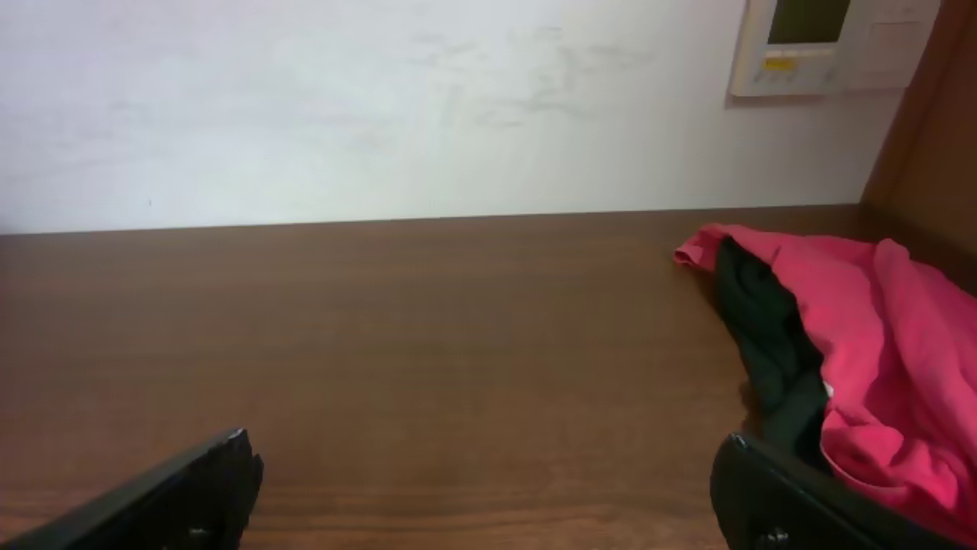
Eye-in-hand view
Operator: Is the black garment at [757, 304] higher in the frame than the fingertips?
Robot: Yes.
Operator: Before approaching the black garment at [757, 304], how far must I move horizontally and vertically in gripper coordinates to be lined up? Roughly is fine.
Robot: Right 22 cm / down 12 cm.
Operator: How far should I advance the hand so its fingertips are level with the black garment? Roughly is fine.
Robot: 28 cm.
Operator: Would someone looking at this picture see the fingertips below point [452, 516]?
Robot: No.
